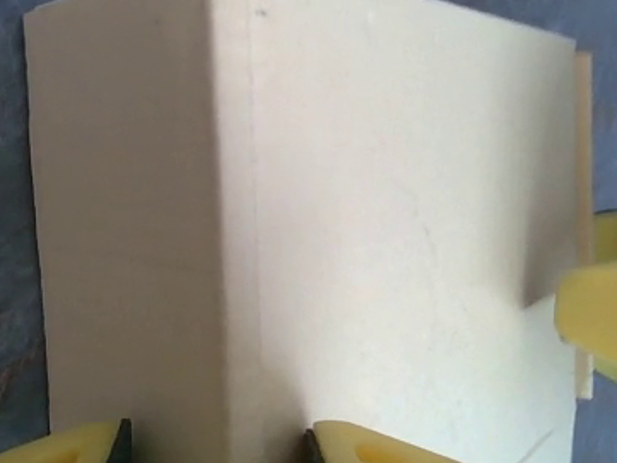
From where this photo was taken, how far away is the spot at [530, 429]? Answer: I'd say 0.171 m.
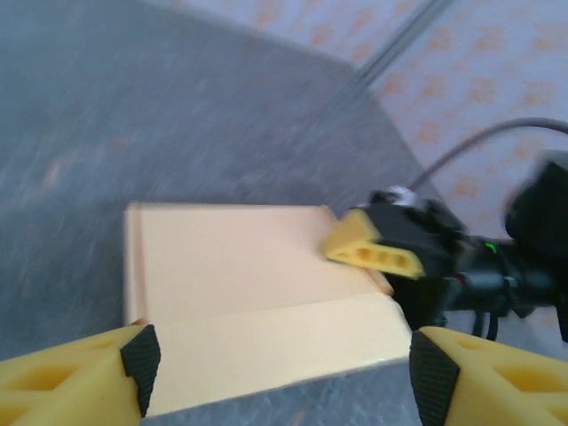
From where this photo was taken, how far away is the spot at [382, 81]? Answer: I'd say 0.811 m.
